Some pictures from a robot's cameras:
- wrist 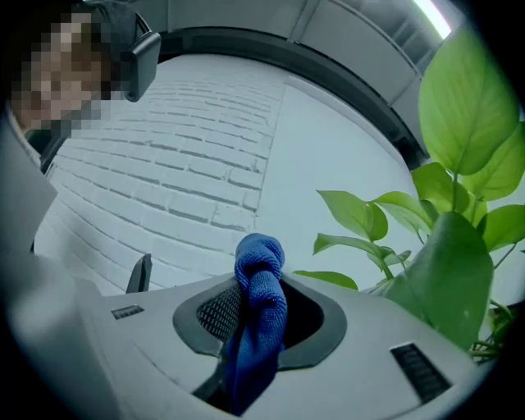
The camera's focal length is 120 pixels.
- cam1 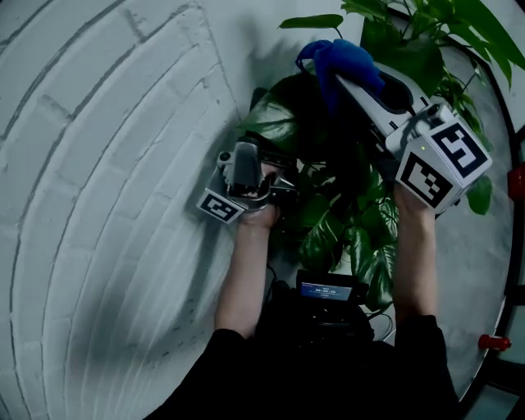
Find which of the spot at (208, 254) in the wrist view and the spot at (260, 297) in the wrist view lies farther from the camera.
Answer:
The spot at (208, 254) in the wrist view.
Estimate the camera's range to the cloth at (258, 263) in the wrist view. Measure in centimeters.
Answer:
8.5 centimeters.
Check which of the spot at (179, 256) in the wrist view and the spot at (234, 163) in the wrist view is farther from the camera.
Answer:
The spot at (234, 163) in the wrist view.
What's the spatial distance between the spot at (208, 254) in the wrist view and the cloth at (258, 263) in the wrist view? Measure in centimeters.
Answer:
26.0 centimeters.
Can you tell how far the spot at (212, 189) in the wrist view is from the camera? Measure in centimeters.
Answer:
34.6 centimeters.
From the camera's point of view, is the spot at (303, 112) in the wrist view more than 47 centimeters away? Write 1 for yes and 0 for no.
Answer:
1
